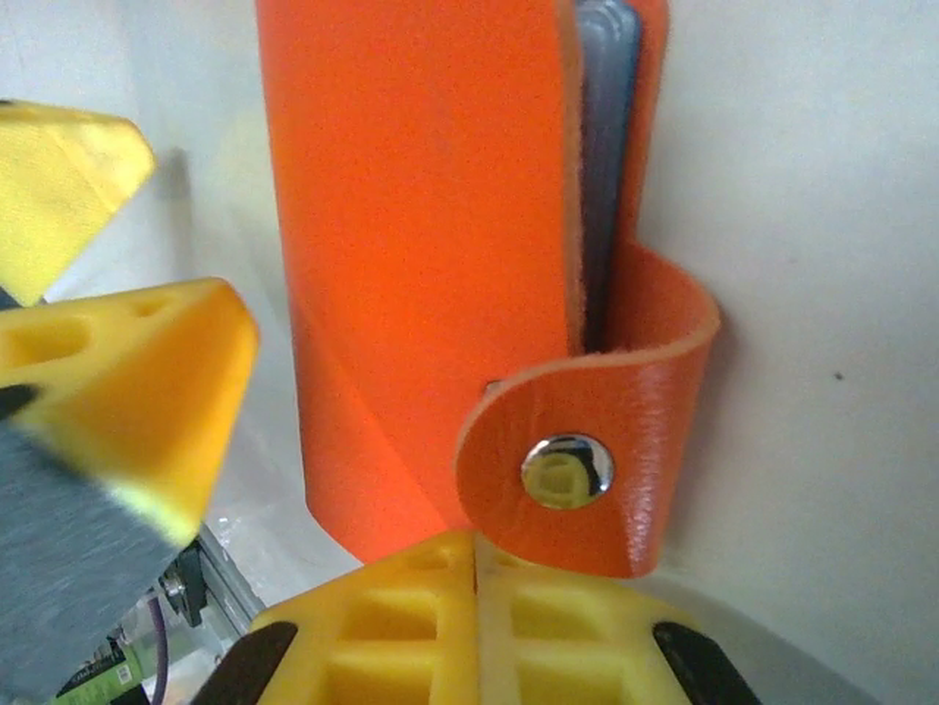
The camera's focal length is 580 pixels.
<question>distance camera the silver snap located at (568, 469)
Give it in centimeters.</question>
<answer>6.3 centimeters</answer>
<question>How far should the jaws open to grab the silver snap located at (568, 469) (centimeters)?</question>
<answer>1.0 centimeters</answer>
